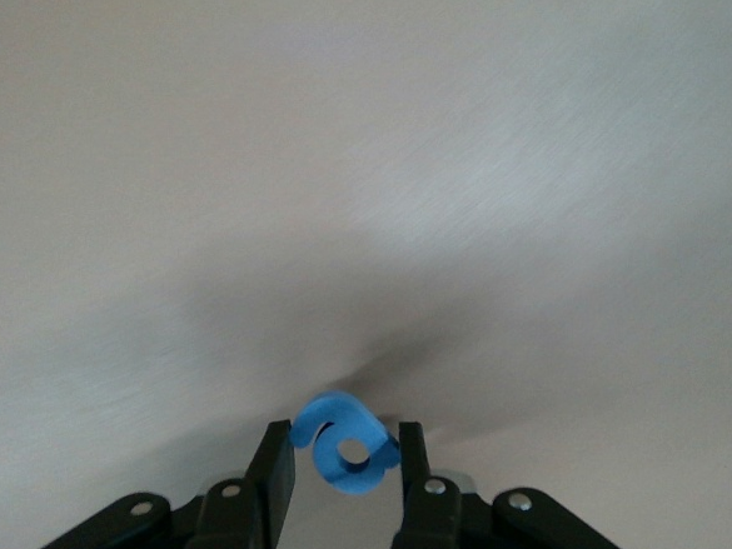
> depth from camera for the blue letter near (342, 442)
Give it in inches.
6.7 in
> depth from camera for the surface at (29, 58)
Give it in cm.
17.0 cm
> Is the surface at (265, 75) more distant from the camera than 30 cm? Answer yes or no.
no
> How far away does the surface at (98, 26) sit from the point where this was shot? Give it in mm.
168 mm
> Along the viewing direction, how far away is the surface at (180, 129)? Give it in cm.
16.8 cm
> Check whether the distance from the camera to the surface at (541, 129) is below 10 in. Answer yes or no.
yes
